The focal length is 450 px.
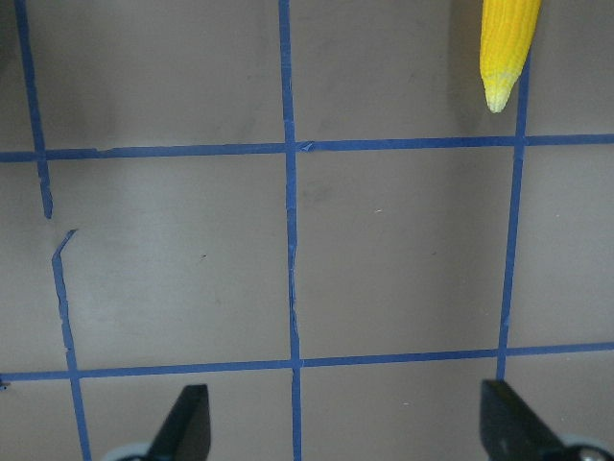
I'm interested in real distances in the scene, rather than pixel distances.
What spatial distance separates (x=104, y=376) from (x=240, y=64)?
1.197ft

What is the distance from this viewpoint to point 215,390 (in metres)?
0.506

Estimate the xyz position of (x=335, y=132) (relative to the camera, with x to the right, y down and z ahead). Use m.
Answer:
(0.027, -0.100, 0.447)

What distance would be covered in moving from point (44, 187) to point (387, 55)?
36.3 cm

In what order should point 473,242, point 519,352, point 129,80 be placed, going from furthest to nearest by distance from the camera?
point 519,352
point 473,242
point 129,80

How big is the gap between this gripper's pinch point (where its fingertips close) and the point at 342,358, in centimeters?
35.6

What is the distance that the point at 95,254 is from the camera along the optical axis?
46.2 centimetres

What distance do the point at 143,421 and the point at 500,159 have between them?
488 mm

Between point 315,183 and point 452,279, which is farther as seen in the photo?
point 452,279

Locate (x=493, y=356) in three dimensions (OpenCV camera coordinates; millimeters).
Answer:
(215, 145, 516)

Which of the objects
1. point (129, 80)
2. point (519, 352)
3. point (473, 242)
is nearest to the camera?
point (129, 80)

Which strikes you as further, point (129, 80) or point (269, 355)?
point (269, 355)

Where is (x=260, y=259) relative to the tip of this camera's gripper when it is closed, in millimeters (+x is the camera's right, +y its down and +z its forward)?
(-63, -28, 313)

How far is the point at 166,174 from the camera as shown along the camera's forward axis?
44.7cm

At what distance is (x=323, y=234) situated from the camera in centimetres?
47.1

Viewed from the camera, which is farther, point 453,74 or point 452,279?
point 452,279

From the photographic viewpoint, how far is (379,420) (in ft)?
1.729

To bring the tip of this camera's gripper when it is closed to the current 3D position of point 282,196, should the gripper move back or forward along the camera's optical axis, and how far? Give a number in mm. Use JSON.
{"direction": "forward", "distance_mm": 299}

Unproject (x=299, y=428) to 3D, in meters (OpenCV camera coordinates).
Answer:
(-0.010, 0.232, 0.524)

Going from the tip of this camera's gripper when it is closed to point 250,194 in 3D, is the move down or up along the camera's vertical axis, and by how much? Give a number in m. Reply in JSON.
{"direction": "up", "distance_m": 0.096}

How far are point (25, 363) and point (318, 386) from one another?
12.80 inches

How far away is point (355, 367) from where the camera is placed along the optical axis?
1.671 feet

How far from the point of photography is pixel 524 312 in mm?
505

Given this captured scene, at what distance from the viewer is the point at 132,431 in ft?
1.682

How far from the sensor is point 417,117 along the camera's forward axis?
0.448m

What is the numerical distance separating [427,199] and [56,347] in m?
0.431

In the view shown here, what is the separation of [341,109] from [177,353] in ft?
1.036
